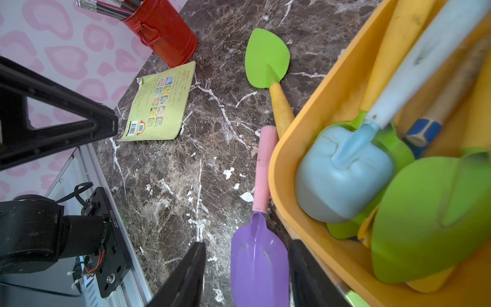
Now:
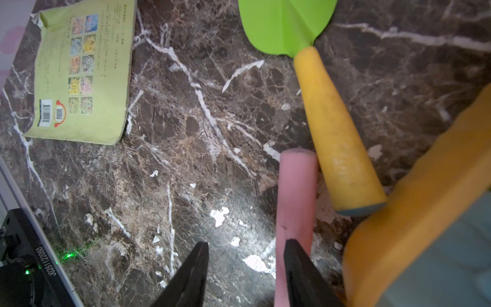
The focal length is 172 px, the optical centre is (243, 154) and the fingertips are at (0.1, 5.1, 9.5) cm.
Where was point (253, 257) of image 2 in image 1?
[246, 193]
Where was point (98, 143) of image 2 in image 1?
[162, 140]
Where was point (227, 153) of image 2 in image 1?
[235, 138]
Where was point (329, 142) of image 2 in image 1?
[277, 116]
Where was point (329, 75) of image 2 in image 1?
[284, 93]
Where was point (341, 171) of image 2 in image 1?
[281, 126]
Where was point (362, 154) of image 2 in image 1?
[291, 119]
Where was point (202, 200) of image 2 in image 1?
[219, 165]
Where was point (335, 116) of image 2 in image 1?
[281, 106]
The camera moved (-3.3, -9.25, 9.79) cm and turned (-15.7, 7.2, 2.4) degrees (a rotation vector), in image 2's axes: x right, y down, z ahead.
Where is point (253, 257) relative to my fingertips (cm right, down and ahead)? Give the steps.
Same point in image 1: (246, 193)
Lens distortion: small
Corrected for the turn = (246, 193) rotated by (15.7, -7.2, -2.4) degrees = (225, 146)
Parallax in y = 146 − 257 = -111 px
Pixels from centre = 146 − 154 = -8 px
Depth = (focal length × move down − pixels from centre × move ahead) ÷ parallax = (172 × (-9.25) − (-8) × 9.79) ÷ (-111) = (-1591 − (-78.32)) ÷ (-111) = -1512.68 ÷ (-111) = 13.6 cm
Right of the camera ≈ 0.8 cm
Down from the camera ≈ 7.6 cm
Offset = (right, down, depth) − fingertips = (0.8, 7.6, 13.6) − (0.1, 5.1, 9.5) = (0.7, 2.5, 4.1) cm
Between the fingers? no
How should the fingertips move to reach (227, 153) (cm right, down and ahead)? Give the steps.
Same point in image 1: (235, 138)
Lens distortion: small
Corrected for the turn = (235, 138) rotated by (15.7, -7.2, -2.4) degrees = (210, 88)
Parallax in y = 88 − 153 = -65 px
Pixels from centre = 88 − 154 = -66 px
Depth = (focal length × move down − pixels from centre × move ahead) ÷ parallax = (172 × (-9.25) − (-66) × 9.79) ÷ (-65) = (-1591 − (-646.14)) ÷ (-65) = -944.86 ÷ (-65) = 14.5 cm
Right of the camera = (x − centre x) × depth ÷ focal length = (227 − 243) × 14.5 ÷ 172 = -1.3 cm
Down from the camera = (y − centre y) × depth ÷ focal length = (153 − 154) × 14.5 ÷ 172 = -0.1 cm
Offset = (right, down, depth) − fingertips = (-1.3, -0.1, 14.5) − (0.1, 5.1, 9.5) = (-1.4, -5.2, 5.0) cm
Between the fingers? no
